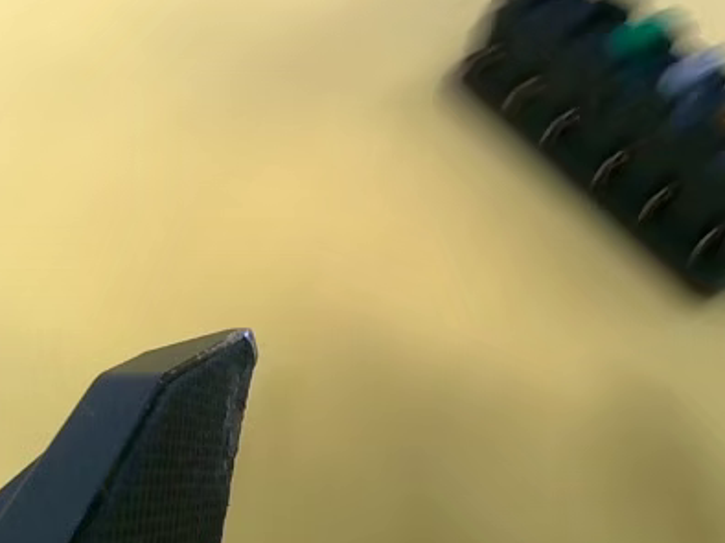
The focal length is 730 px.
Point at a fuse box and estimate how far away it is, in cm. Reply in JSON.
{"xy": [654, 126], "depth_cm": 17.1}
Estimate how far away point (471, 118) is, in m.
0.210
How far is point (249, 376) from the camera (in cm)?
10.0
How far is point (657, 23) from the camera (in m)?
0.184
